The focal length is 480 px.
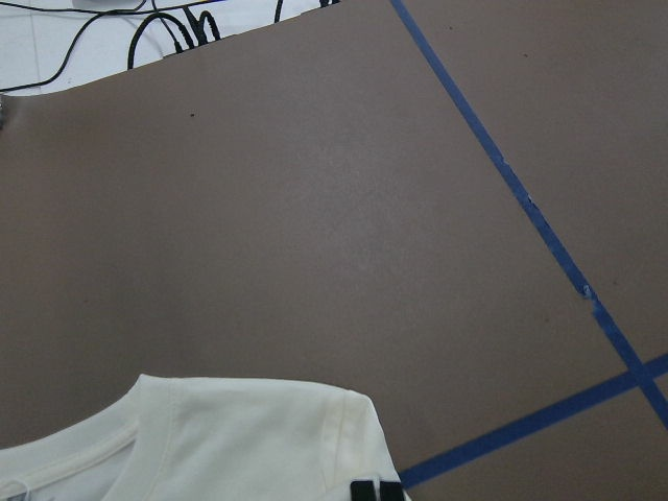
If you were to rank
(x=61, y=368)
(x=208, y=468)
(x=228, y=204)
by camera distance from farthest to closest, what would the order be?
(x=228, y=204)
(x=61, y=368)
(x=208, y=468)

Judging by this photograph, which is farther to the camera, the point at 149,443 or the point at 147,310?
the point at 147,310

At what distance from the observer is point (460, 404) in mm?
299

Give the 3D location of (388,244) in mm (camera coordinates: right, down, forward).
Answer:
(39, -3, 350)

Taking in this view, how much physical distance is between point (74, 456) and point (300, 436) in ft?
0.46

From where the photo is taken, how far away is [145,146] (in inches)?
15.96

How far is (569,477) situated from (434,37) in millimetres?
366

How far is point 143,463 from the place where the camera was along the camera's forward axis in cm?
29.6

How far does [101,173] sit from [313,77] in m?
0.20

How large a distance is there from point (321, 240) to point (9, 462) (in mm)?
245

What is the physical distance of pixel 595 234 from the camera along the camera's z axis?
1.126ft

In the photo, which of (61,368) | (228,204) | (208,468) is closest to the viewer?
(208,468)

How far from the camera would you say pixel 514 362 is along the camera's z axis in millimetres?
307

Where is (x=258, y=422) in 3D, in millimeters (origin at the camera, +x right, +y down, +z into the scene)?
(-48, 108, 302)

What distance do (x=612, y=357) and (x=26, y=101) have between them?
0.51m

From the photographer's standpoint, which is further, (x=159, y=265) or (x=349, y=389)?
(x=159, y=265)

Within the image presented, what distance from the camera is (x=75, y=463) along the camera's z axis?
29.7cm

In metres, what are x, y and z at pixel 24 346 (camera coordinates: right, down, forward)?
(-0.216, 0.068, 0.335)

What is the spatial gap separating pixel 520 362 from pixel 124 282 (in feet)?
0.92

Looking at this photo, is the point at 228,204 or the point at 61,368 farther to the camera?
the point at 228,204

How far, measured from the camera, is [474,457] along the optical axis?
11.21 inches

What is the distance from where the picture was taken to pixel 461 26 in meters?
0.44

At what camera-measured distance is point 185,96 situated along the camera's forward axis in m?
0.43
